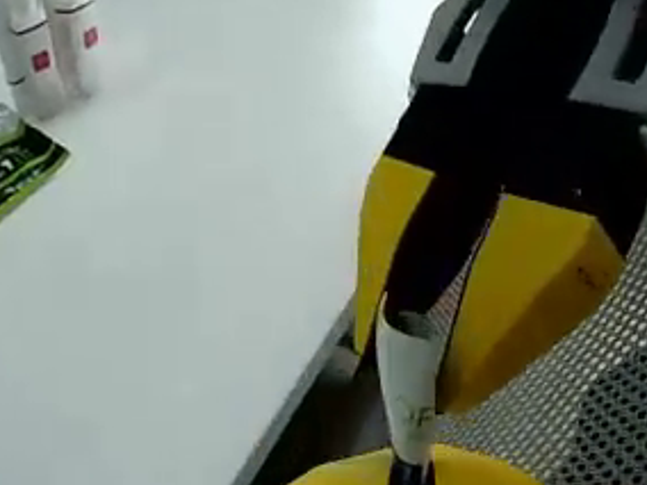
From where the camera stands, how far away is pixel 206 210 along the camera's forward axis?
0.918ft

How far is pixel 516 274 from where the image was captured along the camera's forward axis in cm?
8.6

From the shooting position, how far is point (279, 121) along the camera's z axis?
13.52 inches

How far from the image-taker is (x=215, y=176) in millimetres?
300

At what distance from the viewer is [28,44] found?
0.993 ft

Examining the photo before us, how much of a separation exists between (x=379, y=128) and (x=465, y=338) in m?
0.269

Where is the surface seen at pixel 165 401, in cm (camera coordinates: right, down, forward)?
(-7.3, 7.0, 20.0)

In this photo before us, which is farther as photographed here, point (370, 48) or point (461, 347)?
point (370, 48)

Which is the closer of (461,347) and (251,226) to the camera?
(461,347)

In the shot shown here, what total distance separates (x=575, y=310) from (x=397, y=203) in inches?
1.91

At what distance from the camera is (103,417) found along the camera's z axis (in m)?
0.192

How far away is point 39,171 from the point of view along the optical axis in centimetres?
29.9

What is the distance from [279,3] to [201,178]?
32.4 cm

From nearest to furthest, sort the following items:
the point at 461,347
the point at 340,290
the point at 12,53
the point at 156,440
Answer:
the point at 461,347 → the point at 156,440 → the point at 340,290 → the point at 12,53

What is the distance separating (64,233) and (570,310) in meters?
0.276

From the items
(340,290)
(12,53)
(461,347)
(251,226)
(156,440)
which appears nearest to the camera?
(461,347)

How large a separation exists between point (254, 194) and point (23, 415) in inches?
7.20

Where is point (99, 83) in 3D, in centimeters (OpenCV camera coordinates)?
(-20.0, -13.4, 37.2)

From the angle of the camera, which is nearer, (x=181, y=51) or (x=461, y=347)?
(x=461, y=347)

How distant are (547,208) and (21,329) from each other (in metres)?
0.252

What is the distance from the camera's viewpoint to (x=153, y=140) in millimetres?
326

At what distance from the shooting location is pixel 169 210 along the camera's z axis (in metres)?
0.279

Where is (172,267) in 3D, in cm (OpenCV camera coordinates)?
(-8.2, 1.4, 25.1)
